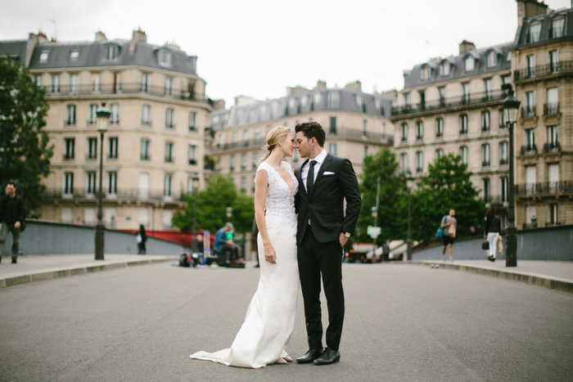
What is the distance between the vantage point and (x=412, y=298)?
10789mm

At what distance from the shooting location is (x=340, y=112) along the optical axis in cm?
7456

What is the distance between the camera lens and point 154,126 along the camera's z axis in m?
61.6

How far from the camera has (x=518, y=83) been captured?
54.5 meters

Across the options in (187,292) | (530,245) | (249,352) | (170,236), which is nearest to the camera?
(249,352)

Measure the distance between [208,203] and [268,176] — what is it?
197 feet

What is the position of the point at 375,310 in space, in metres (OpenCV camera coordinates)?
(1.25, 1.68, 9.07)

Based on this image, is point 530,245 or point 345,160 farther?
point 530,245

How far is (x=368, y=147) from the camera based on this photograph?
250 ft

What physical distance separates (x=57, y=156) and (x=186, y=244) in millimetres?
14706

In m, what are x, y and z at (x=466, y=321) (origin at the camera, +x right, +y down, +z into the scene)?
(2.24, 1.62, 8.02)

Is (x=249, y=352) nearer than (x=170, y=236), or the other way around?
(x=249, y=352)

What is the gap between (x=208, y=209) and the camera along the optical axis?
6412 centimetres

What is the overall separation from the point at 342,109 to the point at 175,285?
6324 cm

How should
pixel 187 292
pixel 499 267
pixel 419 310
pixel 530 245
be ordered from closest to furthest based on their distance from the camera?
1. pixel 419 310
2. pixel 187 292
3. pixel 499 267
4. pixel 530 245

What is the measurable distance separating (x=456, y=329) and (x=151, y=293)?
19.7 feet

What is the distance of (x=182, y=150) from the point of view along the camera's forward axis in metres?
63.2

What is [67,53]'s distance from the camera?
62.8 meters

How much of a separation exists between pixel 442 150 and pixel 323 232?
59.7 meters

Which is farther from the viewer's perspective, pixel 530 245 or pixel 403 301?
pixel 530 245

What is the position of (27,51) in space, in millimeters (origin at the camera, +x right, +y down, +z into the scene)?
(-25384, -13634, 63219)

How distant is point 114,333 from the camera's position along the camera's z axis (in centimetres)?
689

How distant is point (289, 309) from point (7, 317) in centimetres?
405
